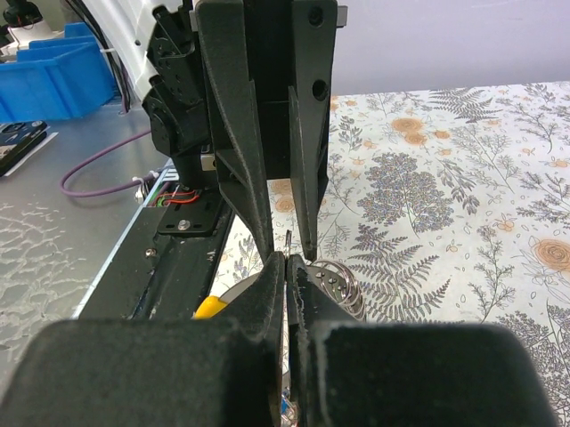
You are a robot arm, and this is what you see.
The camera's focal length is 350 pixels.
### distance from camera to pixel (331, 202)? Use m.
0.422 meters

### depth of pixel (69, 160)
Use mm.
580 millimeters

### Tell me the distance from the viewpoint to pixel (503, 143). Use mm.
464 millimeters

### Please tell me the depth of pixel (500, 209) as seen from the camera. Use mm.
378 millimeters

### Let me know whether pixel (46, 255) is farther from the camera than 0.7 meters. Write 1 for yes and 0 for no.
0

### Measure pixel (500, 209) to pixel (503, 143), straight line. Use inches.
5.4 inches

